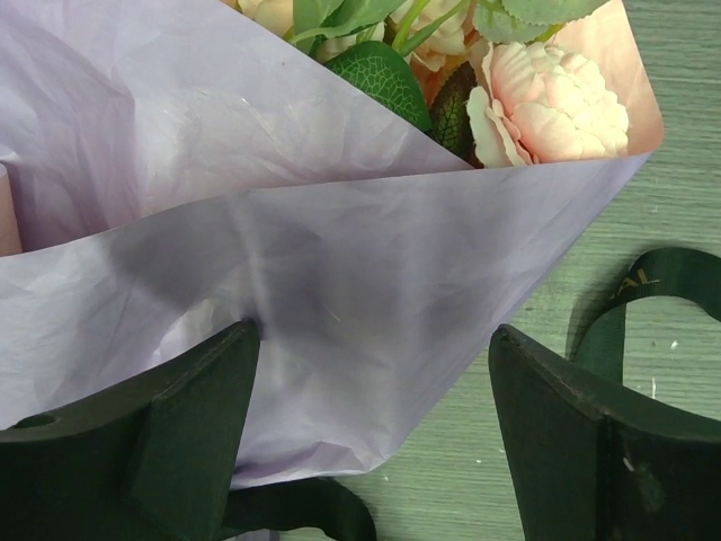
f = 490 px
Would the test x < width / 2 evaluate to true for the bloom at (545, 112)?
no

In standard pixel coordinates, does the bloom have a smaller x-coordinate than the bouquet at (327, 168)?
no

